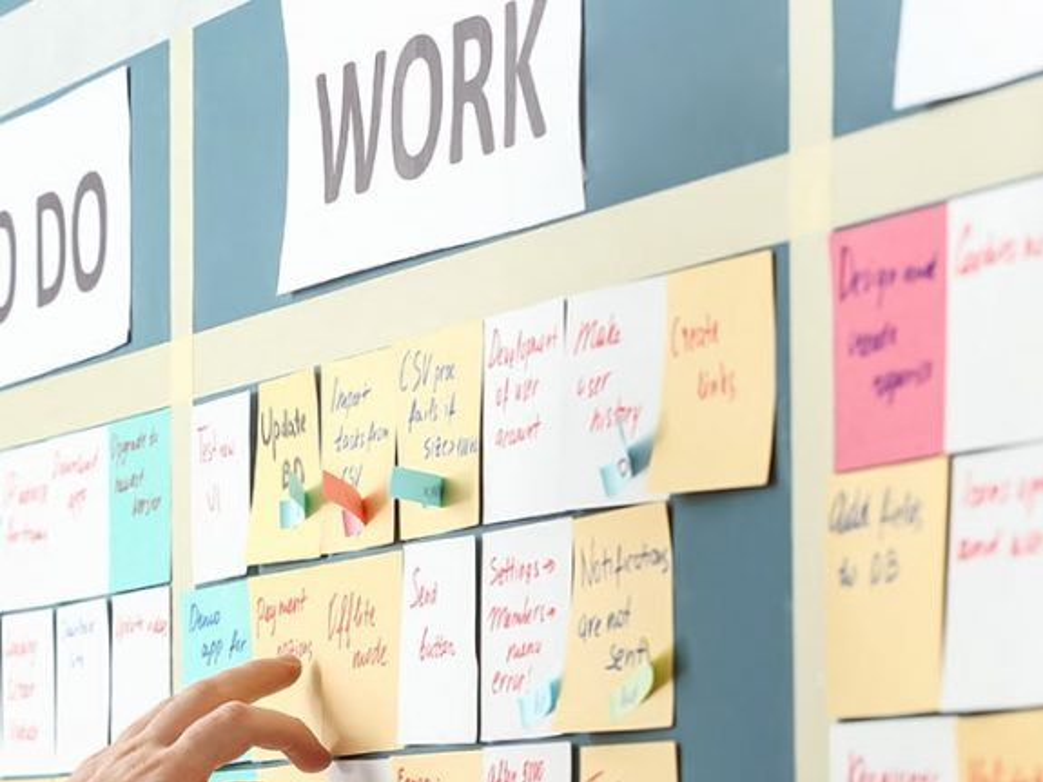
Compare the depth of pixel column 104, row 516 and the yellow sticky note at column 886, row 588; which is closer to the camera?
The yellow sticky note at column 886, row 588 sits closer.

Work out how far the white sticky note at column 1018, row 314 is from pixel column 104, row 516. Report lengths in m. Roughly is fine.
It comes to 0.5 metres.

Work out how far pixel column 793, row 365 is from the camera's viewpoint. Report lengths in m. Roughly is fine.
It's about 1.1 metres away.

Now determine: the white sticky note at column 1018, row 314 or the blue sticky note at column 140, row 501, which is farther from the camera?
The blue sticky note is farther.

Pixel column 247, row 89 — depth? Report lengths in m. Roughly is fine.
1.3 metres from the camera.

